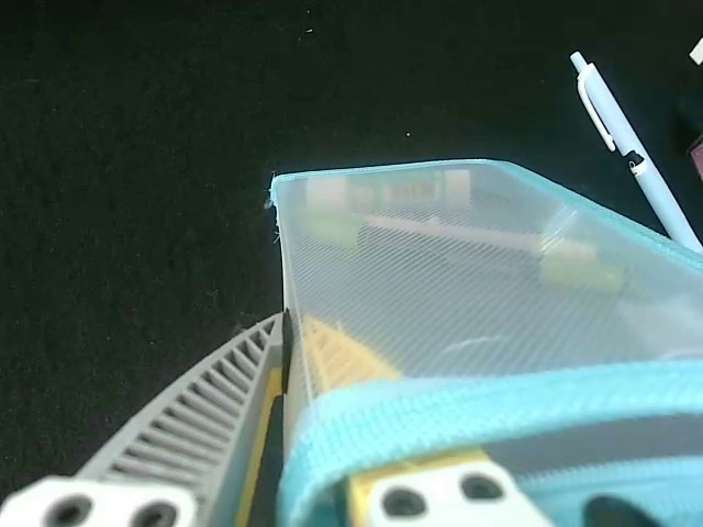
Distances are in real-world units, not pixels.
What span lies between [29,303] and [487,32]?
16.06 inches

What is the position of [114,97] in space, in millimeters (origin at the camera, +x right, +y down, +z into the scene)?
(-185, -132, 414)

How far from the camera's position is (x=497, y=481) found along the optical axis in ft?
0.239

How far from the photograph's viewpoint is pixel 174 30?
426 millimetres

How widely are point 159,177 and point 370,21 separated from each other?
0.212m

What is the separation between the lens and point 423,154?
377 millimetres

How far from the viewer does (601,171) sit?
0.360 meters

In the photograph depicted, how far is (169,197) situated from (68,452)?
0.632 ft

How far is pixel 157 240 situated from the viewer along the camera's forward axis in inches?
14.86

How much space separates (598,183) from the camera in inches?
14.11

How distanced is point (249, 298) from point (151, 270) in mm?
79

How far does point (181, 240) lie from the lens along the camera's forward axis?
1.233ft

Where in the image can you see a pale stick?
(450, 233)

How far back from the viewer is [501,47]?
1.288 feet

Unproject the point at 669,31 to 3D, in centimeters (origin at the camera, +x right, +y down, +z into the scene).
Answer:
(25.2, -17.2, 38.0)
